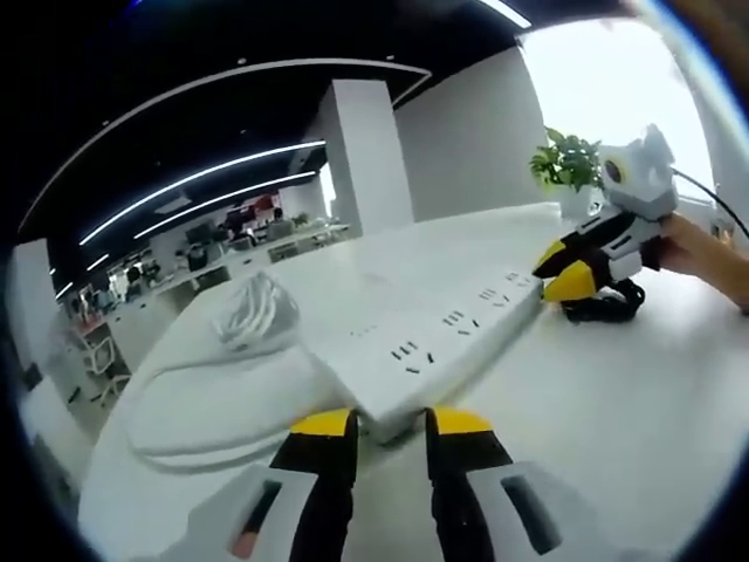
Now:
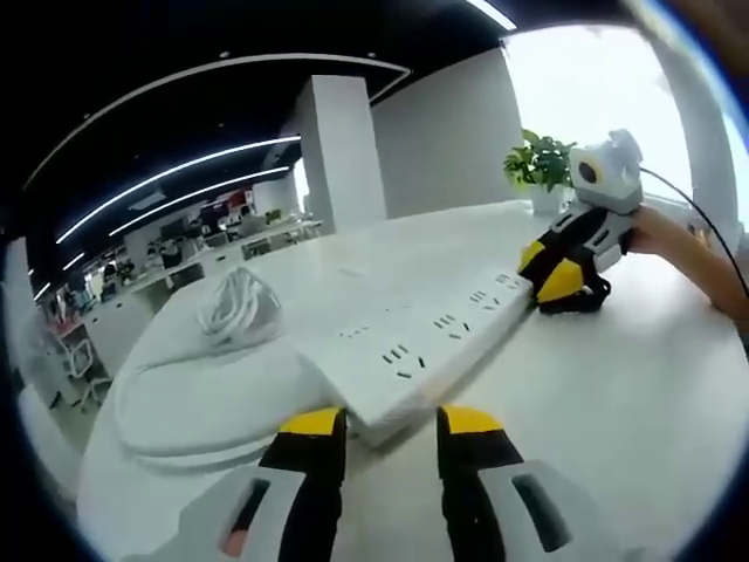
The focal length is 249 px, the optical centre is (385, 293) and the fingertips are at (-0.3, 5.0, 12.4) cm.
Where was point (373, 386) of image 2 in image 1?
[382, 382]
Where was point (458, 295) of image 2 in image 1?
[468, 293]
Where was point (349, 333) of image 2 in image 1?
[360, 332]
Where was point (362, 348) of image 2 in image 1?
[372, 346]
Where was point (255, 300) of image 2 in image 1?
[273, 305]
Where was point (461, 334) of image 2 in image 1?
[470, 330]
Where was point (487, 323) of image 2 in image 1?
[496, 320]
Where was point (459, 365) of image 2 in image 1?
[468, 361]
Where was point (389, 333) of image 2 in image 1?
[399, 331]
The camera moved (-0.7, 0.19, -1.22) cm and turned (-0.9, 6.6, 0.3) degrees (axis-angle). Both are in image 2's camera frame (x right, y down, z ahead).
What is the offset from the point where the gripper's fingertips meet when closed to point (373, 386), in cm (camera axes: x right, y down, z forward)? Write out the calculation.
In image 1: (382, 382)
Lens distortion: small
Corrected for the turn = (382, 382) rotated by (0.9, -6.6, -0.3) degrees = (354, 378)
Shift in x = 354 − 373 = -19 px
Pixels from centre = 354 − 385 = -31 px
Depth = (focal length × move right − pixels from centre × move ahead) ÷ shift = (249 × (-0.7) − (-31) × (-1.22)) ÷ (-19) = (-174.3 − 37.82) ÷ (-19) = -212.12 ÷ (-19) = 11.2 cm
Right of the camera ≈ -0.6 cm
Down from the camera ≈ 4.4 cm
Offset = (right, down, depth) − fingertips = (-0.6, 4.4, 11.2) − (-0.3, 5.0, 12.4) = (-0.3, -0.6, -1.2) cm
Is that point where the fingertips would close? yes
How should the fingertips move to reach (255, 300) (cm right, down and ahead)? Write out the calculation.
In image 1: (273, 305)
Lens distortion: too large to triangulate
Estimated depth ≈ 25.1 cm
Right of the camera ≈ -14.6 cm
Down from the camera ≈ 0.7 cm
Offset = (right, down, depth) − fingertips = (-14.6, 0.7, 25.1) − (-0.3, 5.0, 12.4) = (-14.3, -4.3, 12.7) cm
Is that point where the fingertips would close? no
